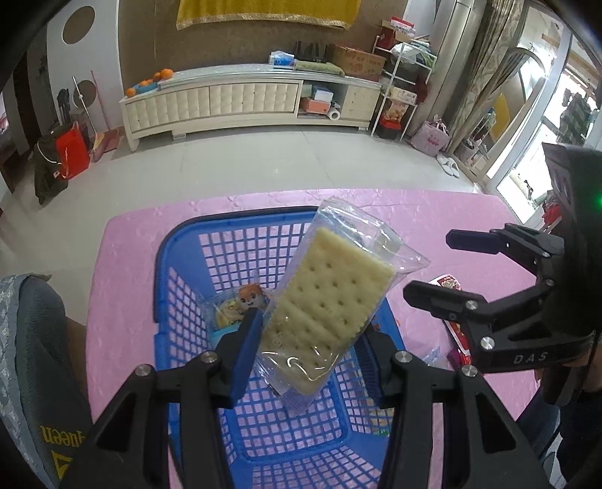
### Where along the depth axis is the blue basket located at (181, 263), counting from the camera in centimetres?
Approximately 18.4 cm

### Where along the depth axis is the spot at (486, 287), counting from the camera in centimetres?
Approximately 35.9 cm

### Where along the depth axis is the spot at (427, 88), counting from the camera in centimetres?
Approximately 116.4 cm

